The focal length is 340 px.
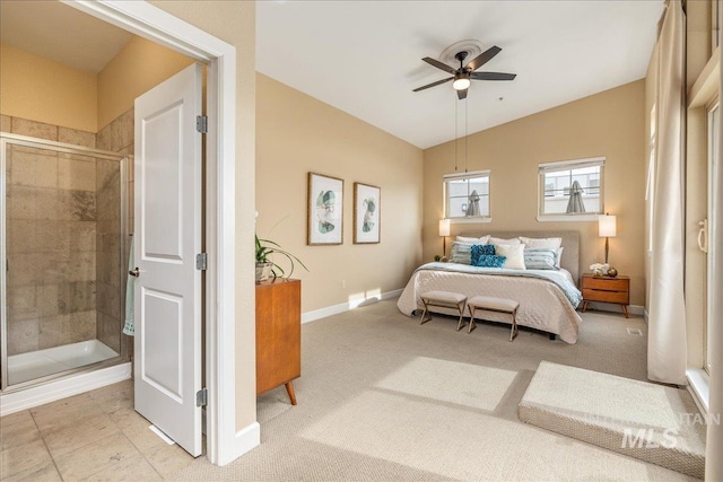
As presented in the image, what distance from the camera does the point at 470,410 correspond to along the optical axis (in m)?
2.23

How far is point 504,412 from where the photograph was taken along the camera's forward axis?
7.20 ft

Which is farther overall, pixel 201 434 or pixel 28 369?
pixel 28 369

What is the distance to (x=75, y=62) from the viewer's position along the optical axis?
3.26m

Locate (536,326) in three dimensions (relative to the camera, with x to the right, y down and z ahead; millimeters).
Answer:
(1930, 949, 3732)

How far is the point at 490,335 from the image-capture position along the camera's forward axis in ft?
12.7

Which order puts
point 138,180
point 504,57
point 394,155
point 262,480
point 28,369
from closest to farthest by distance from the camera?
1. point 262,480
2. point 138,180
3. point 28,369
4. point 504,57
5. point 394,155

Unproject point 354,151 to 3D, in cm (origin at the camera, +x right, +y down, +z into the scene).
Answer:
(-11, -137, 520)

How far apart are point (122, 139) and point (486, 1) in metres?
3.41

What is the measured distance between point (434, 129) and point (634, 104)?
9.41 feet

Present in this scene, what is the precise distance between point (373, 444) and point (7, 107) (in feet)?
13.5

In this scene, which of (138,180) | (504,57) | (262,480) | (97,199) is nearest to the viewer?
(262,480)

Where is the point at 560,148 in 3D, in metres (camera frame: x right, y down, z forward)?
(3.23, -1.50, 5.47)

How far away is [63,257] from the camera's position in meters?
3.21

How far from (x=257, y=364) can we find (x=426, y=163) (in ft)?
19.0

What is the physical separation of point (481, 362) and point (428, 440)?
1.36 meters

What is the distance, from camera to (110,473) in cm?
164

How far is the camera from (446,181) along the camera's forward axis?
6.71m

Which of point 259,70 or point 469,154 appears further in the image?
point 469,154

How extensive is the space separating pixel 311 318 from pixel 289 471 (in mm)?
2810

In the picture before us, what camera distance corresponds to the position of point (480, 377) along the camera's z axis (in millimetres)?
2734

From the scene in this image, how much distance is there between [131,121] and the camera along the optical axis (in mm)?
2832
